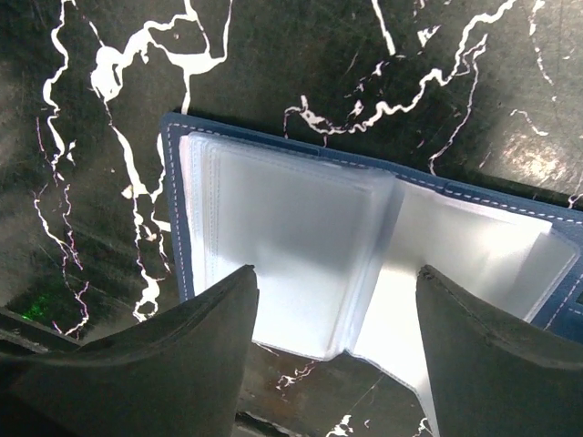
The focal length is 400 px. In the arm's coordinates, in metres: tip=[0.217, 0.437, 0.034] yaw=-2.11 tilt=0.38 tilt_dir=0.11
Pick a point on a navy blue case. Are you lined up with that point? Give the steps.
Navy blue case: at (566, 318)
Spot straight below the gripper: (338, 265)
Error right in the picture ≈ 0.088 m
Error up in the picture ≈ -0.016 m
Picture right, in the arm's axes = (cos(yaw), sin(yaw)) = (cos(-2.11), sin(-2.11)) = (-0.513, -0.858)
Picture up, in the arm's axes = (-sin(yaw), cos(yaw)) = (0.858, -0.513)
Move = error right × picture right + error up × picture up = 0.088 × (-0.513, -0.858) + (-0.016) × (0.858, -0.513) = (-0.059, -0.067) m
New position = tip + move = (0.217, 0.437) + (-0.059, -0.067) = (0.158, 0.370) m
Distance to move = √((-0.059)² + (-0.067)²) = 0.089 m
Lined up (within 0.02 m)? 0.089 ≥ 0.02, so no
